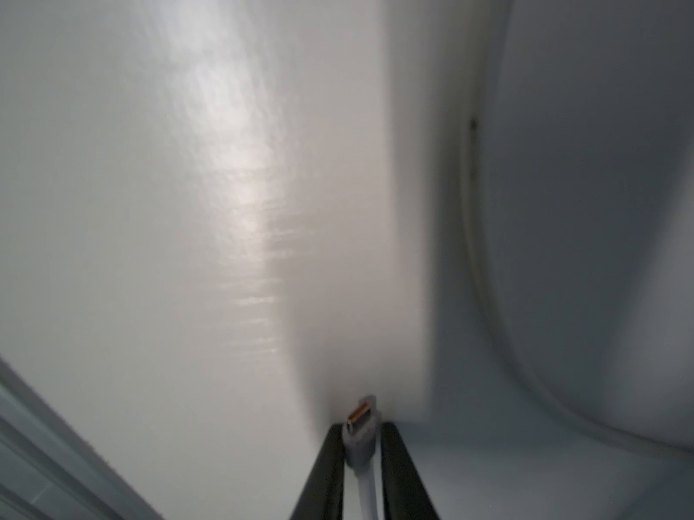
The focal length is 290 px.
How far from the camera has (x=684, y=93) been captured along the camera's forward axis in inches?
1.91

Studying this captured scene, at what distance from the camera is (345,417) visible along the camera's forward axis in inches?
3.61

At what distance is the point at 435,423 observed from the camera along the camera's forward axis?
9.2 centimetres

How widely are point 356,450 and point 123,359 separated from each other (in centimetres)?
6.9

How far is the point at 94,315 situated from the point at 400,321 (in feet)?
0.252

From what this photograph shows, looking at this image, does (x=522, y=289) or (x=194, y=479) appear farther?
(x=194, y=479)

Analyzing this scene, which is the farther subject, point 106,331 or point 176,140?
point 106,331

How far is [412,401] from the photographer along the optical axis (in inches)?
3.45

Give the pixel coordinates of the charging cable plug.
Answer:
[360, 417]

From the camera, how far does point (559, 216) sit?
0.195ft

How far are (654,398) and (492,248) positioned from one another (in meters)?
0.078

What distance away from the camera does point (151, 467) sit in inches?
4.25

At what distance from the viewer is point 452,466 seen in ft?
0.345

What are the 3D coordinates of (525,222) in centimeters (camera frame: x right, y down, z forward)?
(3.7, -0.7, 6.0)

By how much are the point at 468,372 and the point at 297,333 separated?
0.049m

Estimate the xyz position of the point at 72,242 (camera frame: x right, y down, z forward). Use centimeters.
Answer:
(-5.9, -0.4, 6.4)

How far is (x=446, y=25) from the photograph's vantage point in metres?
0.045
